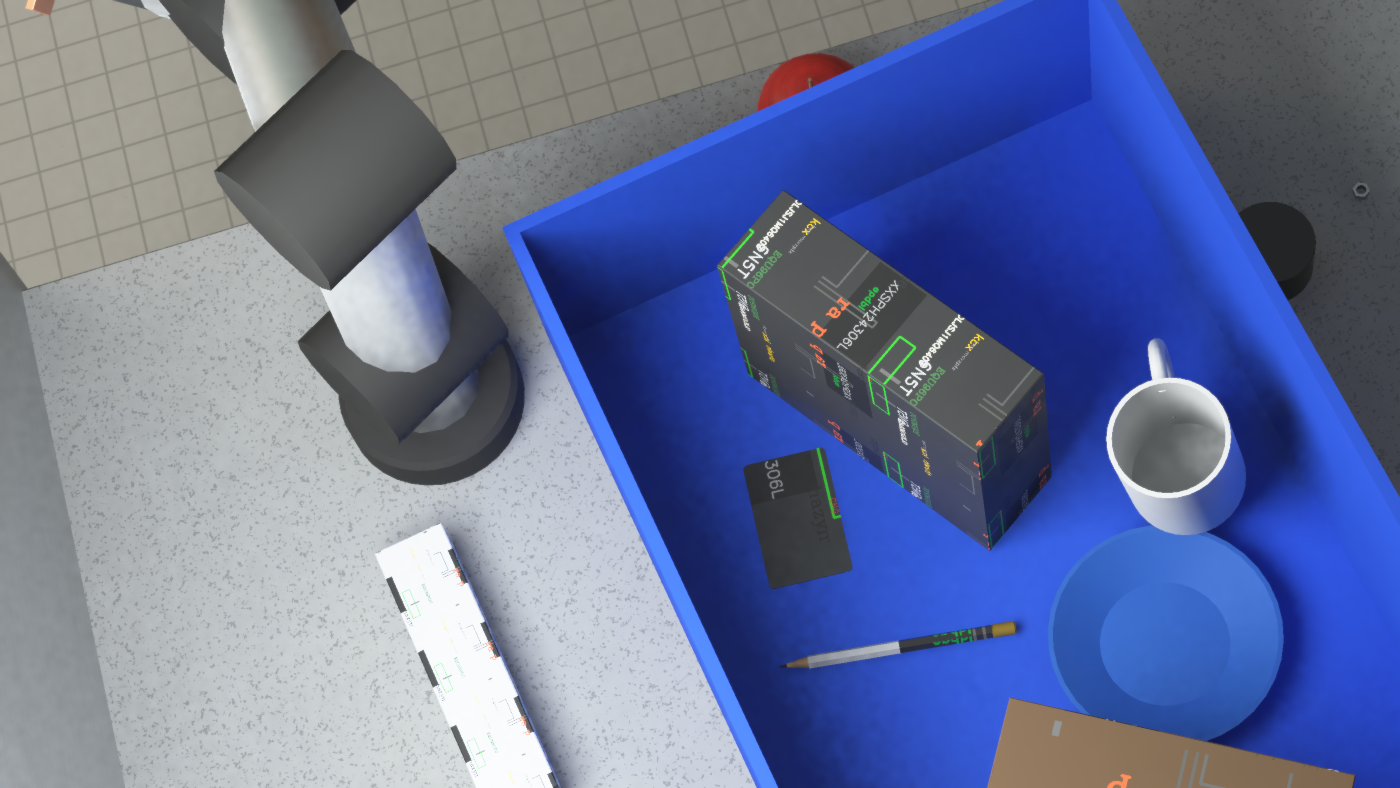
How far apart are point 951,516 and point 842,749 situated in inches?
6.38

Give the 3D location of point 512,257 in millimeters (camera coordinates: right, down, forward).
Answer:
(-124, -91, 2254)

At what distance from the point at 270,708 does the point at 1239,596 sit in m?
0.613

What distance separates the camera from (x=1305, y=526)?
83.20 inches

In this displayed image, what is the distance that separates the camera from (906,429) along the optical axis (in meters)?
2.039

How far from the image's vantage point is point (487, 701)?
209.9 centimetres

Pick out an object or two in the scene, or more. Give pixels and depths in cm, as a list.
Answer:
- pencil [904, 645]: 210.8 cm
- card [797, 518]: 215.6 cm

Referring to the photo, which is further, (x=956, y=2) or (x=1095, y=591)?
(x=956, y=2)

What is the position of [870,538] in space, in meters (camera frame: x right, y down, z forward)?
(0.108, 0.091, 2.145)

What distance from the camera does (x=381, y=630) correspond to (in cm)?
216.5

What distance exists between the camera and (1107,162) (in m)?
2.223

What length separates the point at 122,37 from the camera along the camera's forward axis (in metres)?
3.249

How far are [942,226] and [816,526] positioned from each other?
222mm

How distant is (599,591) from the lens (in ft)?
7.078

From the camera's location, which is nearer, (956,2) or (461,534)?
(461,534)

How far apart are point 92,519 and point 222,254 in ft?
0.661

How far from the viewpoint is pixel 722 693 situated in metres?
1.944

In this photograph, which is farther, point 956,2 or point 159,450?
point 956,2
